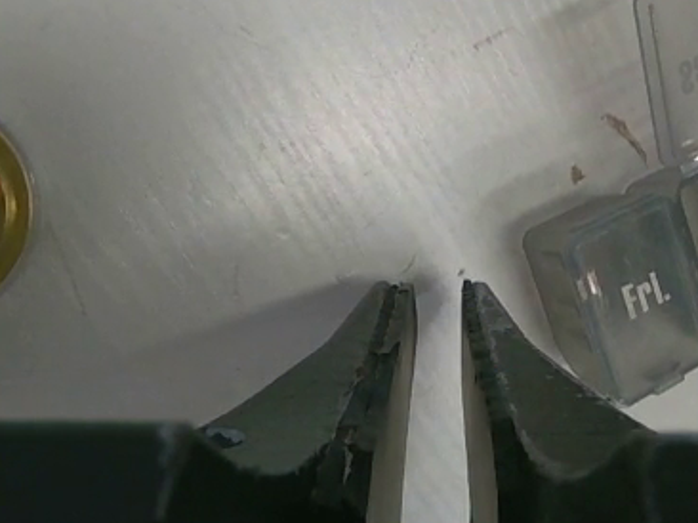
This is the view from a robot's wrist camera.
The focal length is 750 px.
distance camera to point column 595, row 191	16.7 cm
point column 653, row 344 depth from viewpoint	14.8 cm
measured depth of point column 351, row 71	14.9 cm
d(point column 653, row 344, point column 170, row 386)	9.5 cm
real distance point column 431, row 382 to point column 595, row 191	5.7 cm
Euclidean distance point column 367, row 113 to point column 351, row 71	0.9 cm
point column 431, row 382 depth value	16.1 cm
